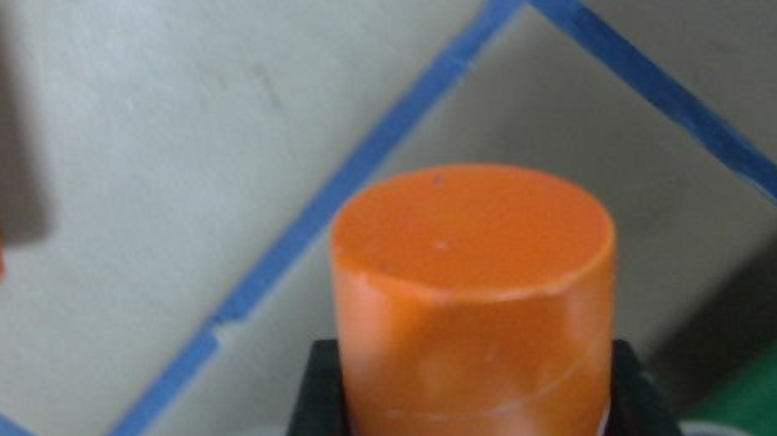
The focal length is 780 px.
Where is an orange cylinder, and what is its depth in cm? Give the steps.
Position in the image: (475, 277)
Opposite edges: (340, 335), (610, 335)
Size in the image = 610 - 340 = 270 px
True size ≈ 4.4 cm
Distance = focal length × true size / size in the image = 780 × 4.4 / 270 = 12.7 cm
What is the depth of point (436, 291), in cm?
11.4
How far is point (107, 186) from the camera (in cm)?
25.4
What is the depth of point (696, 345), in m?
0.267
